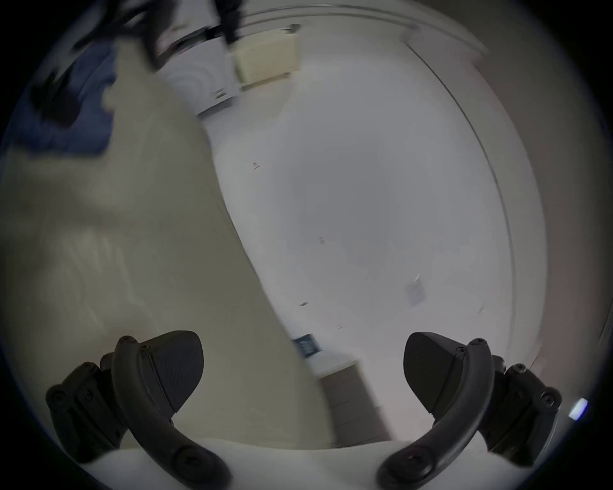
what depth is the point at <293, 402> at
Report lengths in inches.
21.8 in.

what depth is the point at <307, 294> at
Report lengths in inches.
45.6 in.

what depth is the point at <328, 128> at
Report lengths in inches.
46.0 in.

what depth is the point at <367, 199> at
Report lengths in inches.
46.4 in.

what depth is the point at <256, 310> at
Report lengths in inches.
32.0 in.

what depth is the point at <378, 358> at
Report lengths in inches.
46.5 in.

